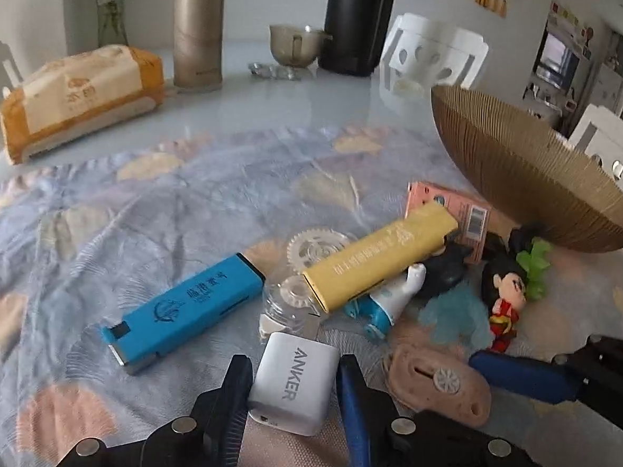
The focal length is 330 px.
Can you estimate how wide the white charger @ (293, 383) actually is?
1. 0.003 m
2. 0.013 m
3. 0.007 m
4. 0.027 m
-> 4.
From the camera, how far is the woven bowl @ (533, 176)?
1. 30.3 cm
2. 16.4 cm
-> 2.
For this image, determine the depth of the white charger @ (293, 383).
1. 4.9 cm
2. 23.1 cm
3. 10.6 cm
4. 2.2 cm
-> 3.
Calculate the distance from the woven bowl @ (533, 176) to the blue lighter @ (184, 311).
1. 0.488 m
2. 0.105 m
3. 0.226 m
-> 3.
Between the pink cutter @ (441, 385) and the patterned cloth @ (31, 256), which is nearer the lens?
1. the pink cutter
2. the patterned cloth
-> 1.
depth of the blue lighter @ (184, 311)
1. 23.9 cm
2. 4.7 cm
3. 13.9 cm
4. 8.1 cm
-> 3.
